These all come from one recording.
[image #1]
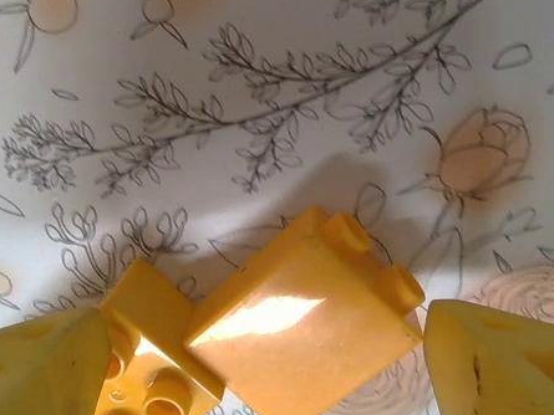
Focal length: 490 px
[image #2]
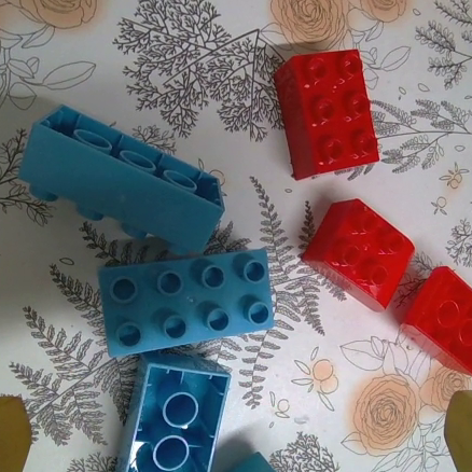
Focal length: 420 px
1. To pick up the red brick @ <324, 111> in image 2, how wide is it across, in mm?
around 37 millimeters
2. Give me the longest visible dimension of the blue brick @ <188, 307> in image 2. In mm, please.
around 63 millimeters
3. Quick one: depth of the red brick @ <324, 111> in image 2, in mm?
around 169 millimeters
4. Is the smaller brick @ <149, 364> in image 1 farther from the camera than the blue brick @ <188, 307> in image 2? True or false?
false
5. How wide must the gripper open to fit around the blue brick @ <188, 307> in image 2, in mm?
around 31 millimeters
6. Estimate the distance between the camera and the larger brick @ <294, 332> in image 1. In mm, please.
around 96 millimeters
